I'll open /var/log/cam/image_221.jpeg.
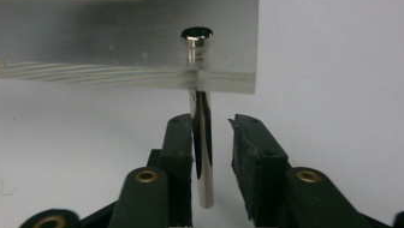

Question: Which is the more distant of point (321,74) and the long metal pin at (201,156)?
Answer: Point (321,74).

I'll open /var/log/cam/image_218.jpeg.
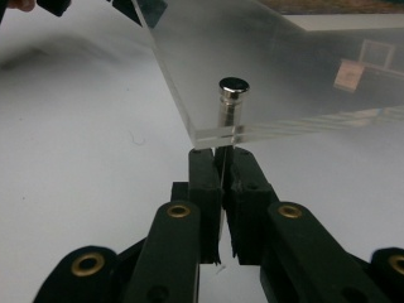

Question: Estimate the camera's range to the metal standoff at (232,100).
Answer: ~8 cm.

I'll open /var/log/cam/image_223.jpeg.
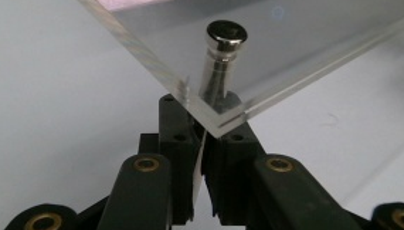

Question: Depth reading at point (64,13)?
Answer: ~17 cm.

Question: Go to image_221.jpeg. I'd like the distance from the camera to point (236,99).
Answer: ~16 cm.

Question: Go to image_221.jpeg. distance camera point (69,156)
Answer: ~15 cm.

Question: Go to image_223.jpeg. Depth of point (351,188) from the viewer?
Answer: ~17 cm.

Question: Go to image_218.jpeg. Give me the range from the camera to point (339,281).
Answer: ~5 cm.

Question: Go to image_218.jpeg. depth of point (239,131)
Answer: ~8 cm.

